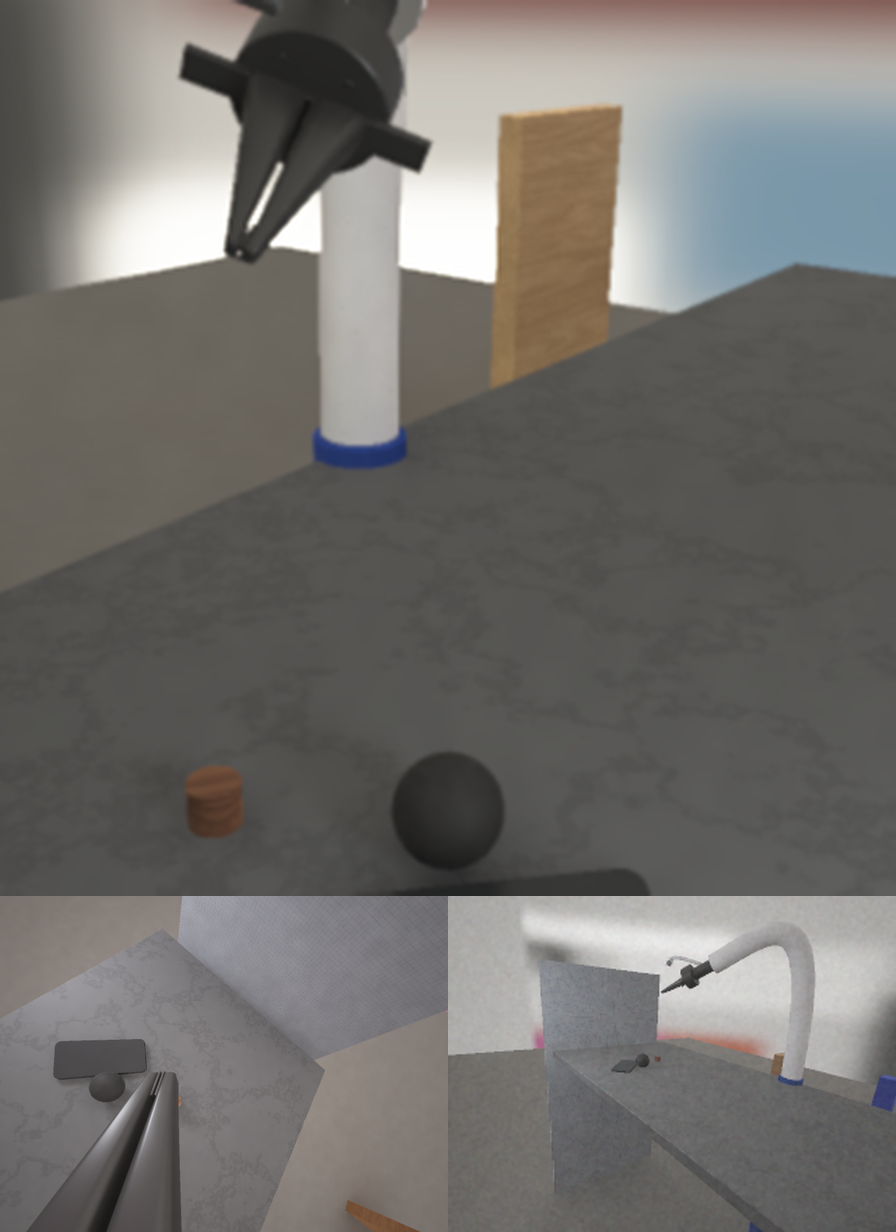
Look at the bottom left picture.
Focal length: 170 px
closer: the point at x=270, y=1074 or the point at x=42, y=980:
the point at x=270, y=1074
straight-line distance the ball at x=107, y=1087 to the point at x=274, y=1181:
41.1 cm
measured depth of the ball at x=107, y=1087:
29.9 cm
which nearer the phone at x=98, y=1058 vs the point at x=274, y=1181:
the phone at x=98, y=1058
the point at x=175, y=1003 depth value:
45.0 cm
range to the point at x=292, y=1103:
48.2 cm
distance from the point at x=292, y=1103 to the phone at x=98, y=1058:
48.1 cm
